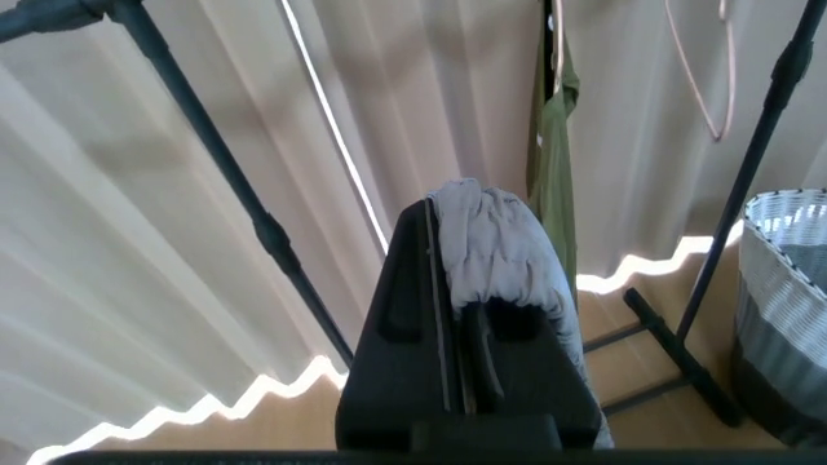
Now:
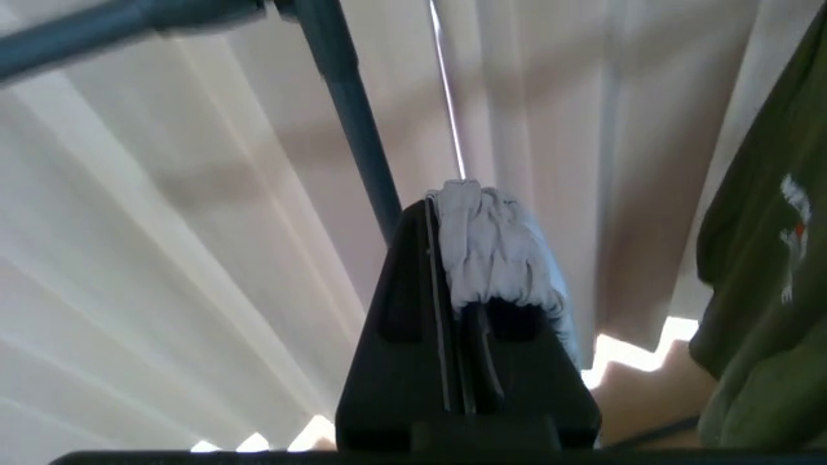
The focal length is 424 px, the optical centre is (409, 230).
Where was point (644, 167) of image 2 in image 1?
[496, 136]
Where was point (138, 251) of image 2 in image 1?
[81, 212]
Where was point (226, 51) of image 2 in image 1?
[134, 47]
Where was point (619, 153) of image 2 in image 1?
[471, 124]
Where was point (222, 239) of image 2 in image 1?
[152, 201]
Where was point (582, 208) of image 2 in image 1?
[451, 171]
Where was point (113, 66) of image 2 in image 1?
[45, 59]
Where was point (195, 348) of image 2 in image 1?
[141, 303]
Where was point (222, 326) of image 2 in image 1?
[162, 281]
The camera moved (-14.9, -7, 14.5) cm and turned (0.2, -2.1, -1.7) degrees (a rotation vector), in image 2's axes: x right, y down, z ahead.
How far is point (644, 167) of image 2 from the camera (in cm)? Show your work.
In image 1: (496, 136)
Lens distortion: small
With the camera's turn undone = (496, 136) rotated by (-0.2, 2.1, 1.7) degrees = (515, 140)
Shift in x = 515 - 644 = -129 px
Pixels from centre = 515 - 409 = 106 px
Depth = (focal length * move right - pixels from centre * move ahead) / shift = (424 * (-14.9) - 106 * 14.5) / (-129) = (-6317.6 - 1537) / (-129) = -7854.6 / (-129) = 60.9 cm
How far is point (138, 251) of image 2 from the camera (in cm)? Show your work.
In image 1: (81, 212)
Lens distortion: small
With the camera's turn undone = (81, 212) rotated by (-0.2, 2.1, 1.7) degrees = (106, 205)
Shift in y = 205 - 251 = -46 px
Pixels from centre = 205 - 230 = -25 px
Depth = (focal length * move down - pixels from centre * move ahead) / shift = (424 * (-7) - (-25) * 14.5) / (-46) = (-2968 - (-362.5)) / (-46) = -2605.5 / (-46) = 56.6 cm
